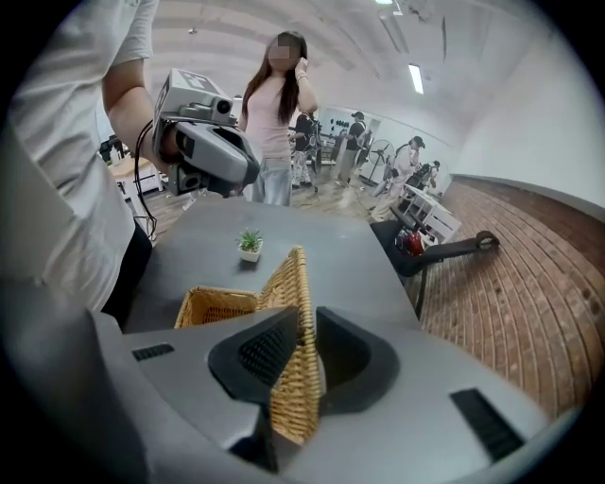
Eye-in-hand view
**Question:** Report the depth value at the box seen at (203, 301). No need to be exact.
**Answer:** ~22 cm

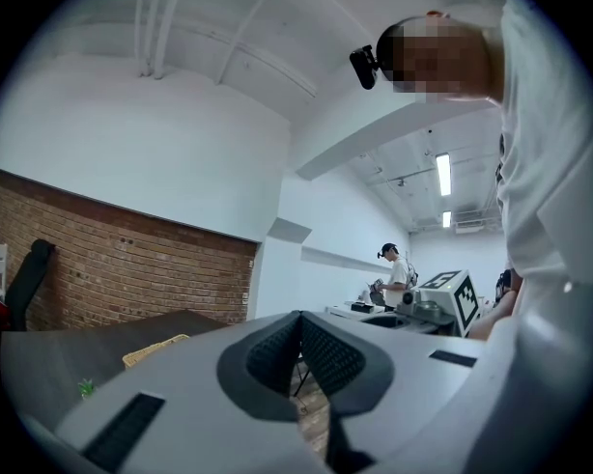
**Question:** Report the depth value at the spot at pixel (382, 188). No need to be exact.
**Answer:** ~276 cm

